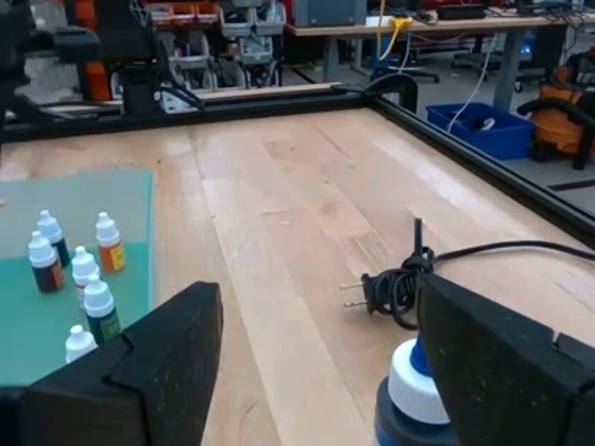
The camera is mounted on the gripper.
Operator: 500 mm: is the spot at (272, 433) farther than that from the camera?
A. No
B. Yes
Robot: A
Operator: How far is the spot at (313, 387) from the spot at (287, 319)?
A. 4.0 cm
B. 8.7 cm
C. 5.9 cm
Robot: C
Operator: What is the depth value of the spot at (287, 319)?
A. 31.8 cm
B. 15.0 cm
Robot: A
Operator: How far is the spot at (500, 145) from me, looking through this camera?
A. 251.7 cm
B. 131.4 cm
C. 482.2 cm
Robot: A
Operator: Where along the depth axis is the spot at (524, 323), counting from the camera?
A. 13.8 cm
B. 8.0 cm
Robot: B
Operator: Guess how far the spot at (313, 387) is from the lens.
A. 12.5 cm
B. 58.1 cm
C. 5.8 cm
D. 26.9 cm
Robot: D
